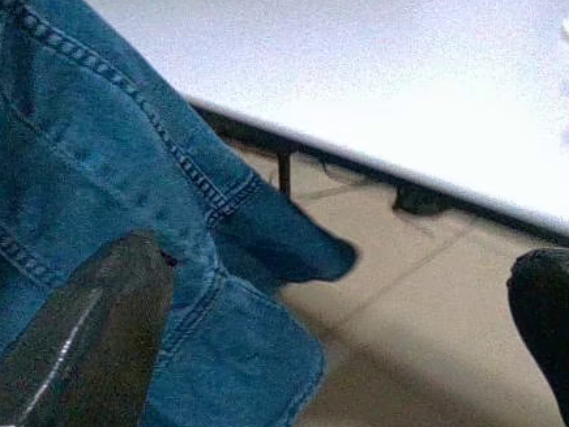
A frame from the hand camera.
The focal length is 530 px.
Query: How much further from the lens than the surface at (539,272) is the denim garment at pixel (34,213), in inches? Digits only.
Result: 5.5
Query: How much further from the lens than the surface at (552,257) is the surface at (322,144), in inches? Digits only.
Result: 9.8
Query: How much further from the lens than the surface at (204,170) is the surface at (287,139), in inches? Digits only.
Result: 2.0
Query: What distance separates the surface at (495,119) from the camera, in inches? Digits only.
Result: 13.9
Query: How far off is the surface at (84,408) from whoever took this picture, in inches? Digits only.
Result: 2.5
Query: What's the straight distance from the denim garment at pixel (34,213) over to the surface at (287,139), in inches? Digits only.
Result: 6.7
